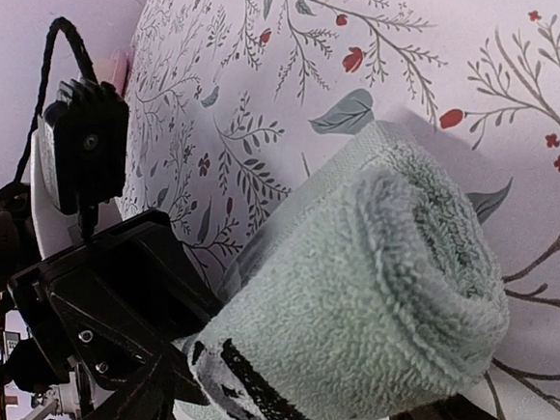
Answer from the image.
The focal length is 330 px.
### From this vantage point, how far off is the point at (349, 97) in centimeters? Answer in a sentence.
The depth is 12.5 centimeters.

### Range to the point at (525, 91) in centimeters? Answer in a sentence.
I'd say 7.1 centimeters.

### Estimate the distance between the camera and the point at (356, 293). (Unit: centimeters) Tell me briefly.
Somewhere near 5.8 centimeters.

